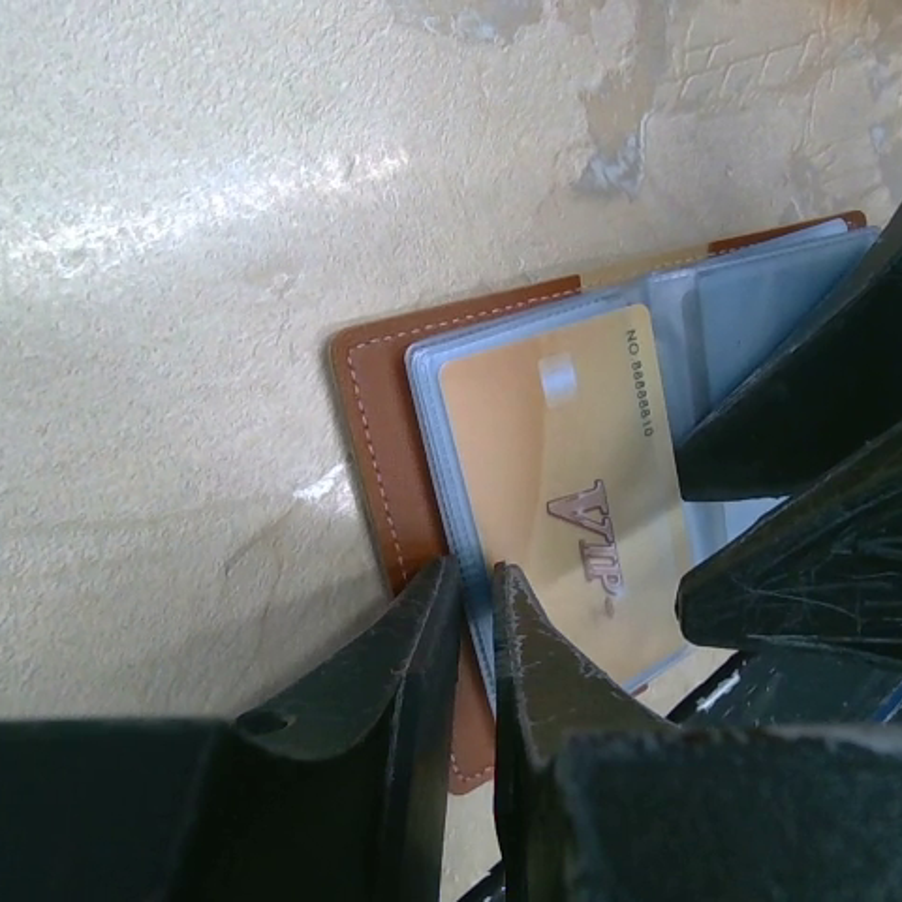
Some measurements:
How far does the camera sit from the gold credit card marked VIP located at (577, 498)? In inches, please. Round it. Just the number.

6

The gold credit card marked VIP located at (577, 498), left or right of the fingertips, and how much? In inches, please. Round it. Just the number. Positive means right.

+1

